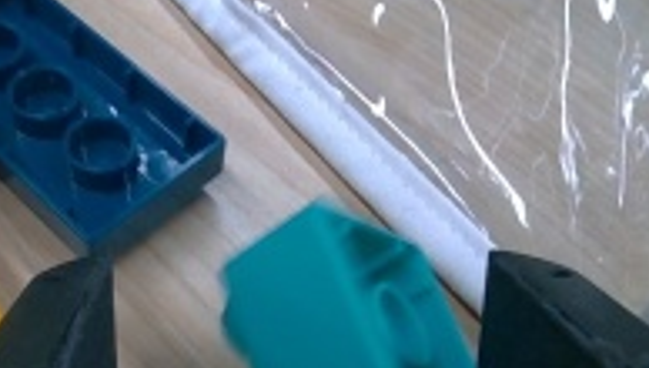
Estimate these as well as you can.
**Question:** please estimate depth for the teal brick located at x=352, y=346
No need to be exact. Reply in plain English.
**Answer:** It's 10 cm away.

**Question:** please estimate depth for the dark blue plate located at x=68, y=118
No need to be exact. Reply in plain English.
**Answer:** It's 13 cm away.

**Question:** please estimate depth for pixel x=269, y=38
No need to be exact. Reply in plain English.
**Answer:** It's 15 cm away.

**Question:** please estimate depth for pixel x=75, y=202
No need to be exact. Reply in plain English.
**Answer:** It's 12 cm away.

